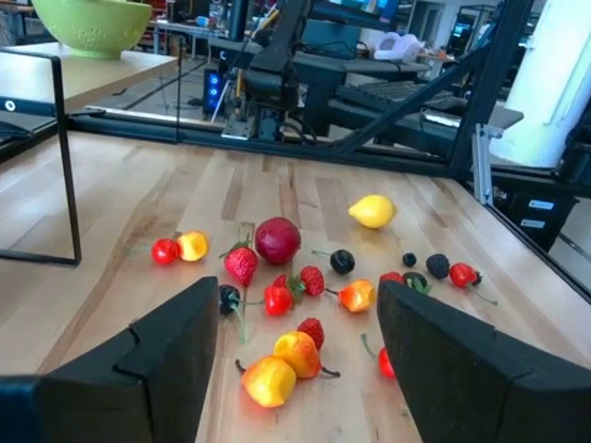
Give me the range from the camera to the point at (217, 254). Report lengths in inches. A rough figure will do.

Roughly 17in from the viewpoint.

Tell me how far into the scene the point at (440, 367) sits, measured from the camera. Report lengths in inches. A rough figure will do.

The point at (440, 367) sits about 3in away.

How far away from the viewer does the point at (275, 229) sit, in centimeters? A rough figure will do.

Maybe 41cm.

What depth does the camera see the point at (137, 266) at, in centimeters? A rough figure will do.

38cm or so.

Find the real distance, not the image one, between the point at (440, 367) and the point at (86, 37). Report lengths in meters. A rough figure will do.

Around 0.96m, point to point.

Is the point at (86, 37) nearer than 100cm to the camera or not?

Yes

